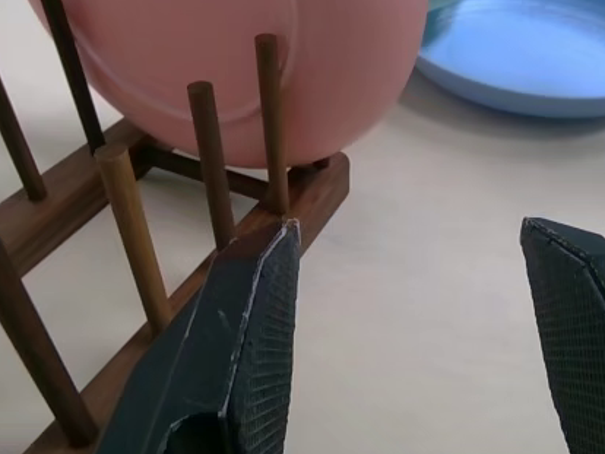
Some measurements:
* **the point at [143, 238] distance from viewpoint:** 0.177 m.
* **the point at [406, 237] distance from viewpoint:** 0.266 m.
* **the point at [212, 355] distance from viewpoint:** 0.068 m.
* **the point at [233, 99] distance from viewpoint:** 0.234 m.
